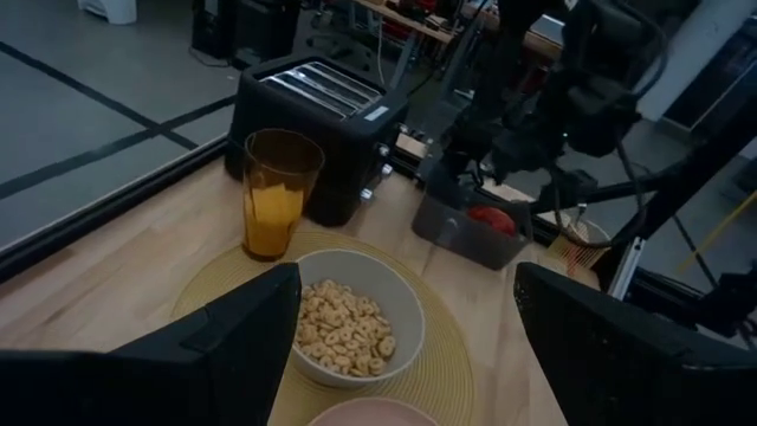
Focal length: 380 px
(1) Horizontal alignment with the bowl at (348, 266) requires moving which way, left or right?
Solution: Left
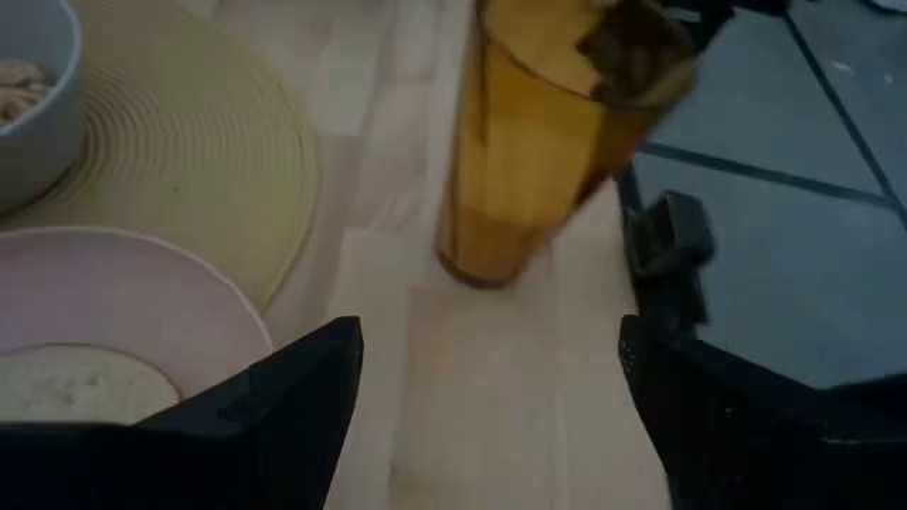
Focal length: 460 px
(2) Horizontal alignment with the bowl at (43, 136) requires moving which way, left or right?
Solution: Left
